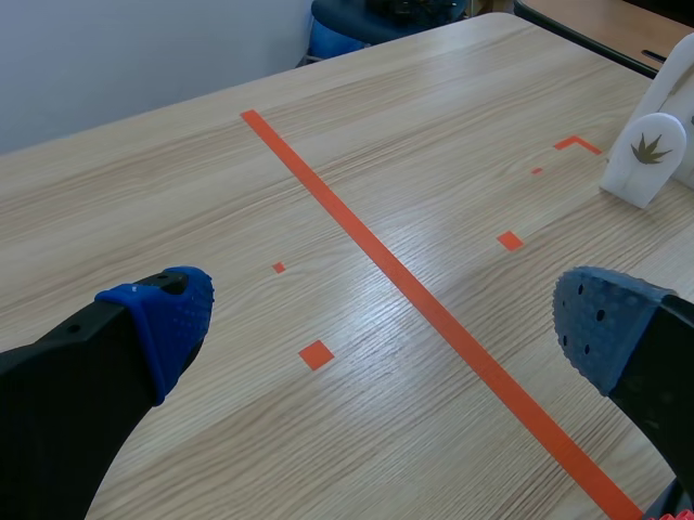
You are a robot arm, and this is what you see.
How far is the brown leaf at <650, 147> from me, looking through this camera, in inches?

Approx. 16.0in

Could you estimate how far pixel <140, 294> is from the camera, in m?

Approx. 0.088m

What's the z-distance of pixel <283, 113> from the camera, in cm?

Approx. 52.2cm

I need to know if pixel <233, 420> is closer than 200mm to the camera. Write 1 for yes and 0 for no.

0

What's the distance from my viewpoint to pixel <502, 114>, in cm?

Approx. 54.3cm

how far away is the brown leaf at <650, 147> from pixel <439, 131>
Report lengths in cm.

Approx. 21.6cm

